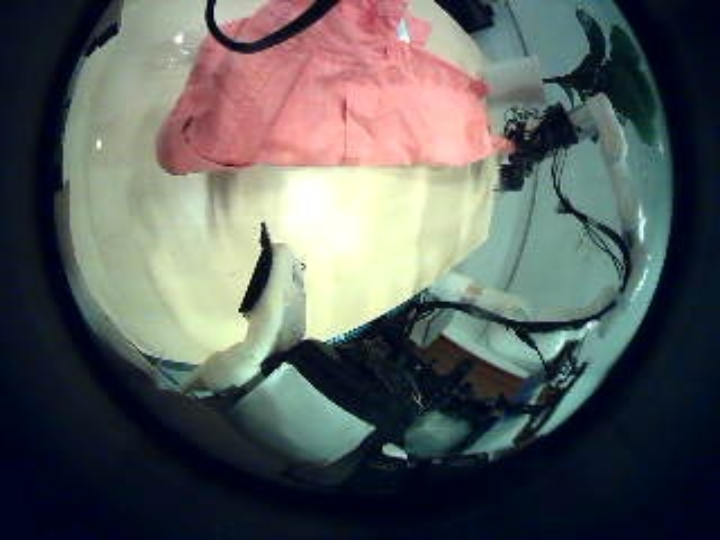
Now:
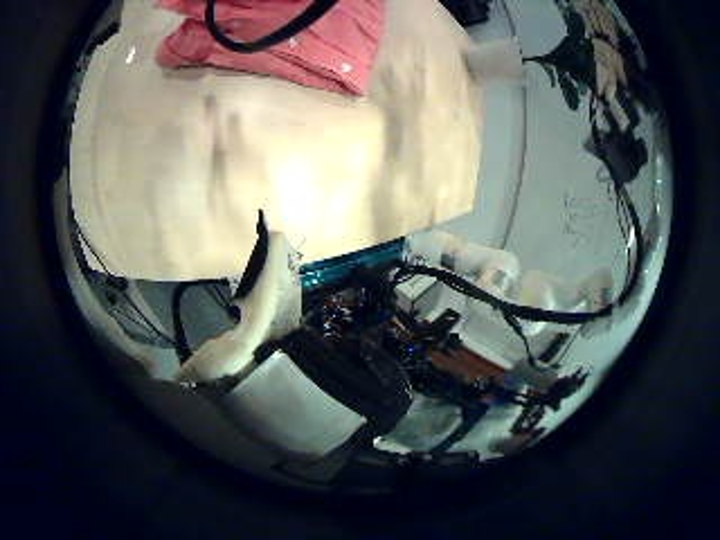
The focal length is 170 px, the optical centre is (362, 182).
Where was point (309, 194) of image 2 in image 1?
[329, 290]
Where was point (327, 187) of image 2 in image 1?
[347, 279]
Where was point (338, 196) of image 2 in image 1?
[359, 282]
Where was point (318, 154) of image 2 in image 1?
[335, 252]
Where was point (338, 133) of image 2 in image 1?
[356, 224]
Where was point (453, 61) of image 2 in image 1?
[471, 88]
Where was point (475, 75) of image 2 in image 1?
[493, 98]
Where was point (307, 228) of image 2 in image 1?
[330, 315]
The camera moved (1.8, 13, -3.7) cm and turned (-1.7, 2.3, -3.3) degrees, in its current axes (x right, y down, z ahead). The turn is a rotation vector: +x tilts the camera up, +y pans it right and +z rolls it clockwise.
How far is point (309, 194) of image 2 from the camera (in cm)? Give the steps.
In image 1: (329, 290)
Lens distortion: too large to triangulate
Depth ~ 26.2 cm
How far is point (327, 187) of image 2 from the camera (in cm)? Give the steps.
In image 1: (347, 279)
Lens distortion: too large to triangulate
Depth ~ 27.7 cm
